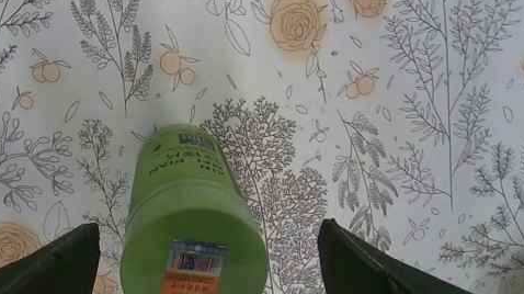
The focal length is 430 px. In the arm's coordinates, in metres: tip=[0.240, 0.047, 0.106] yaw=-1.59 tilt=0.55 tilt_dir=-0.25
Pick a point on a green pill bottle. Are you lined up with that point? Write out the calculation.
Green pill bottle: at (194, 267)
Where the gripper would land: (209, 231)
Gap right in the image ≈ -0.006 m
Gap up in the image ≈ -0.007 m
Image right, in the arm's axes = (cos(yaw), sin(yaw)) = (cos(-1.59), sin(-1.59)) = (-0.019, -1.000)
Image up, in the arm's axes = (-sin(yaw), cos(yaw)) = (1.000, -0.019)
Move = gap right × image right + gap up × image up = -0.006 × (-0.019, -1.000) + (-0.007) × (1.000, -0.019) = (-0.007, 0.006) m
New position = tip + move = (0.240, 0.047) + (-0.007, 0.006) = (0.233, 0.053) m
Length of the move = √((-0.007)² + 0.006²) = 0.009 m
Lined up (within 0.02 m)? 0.009 < 0.02, so yes
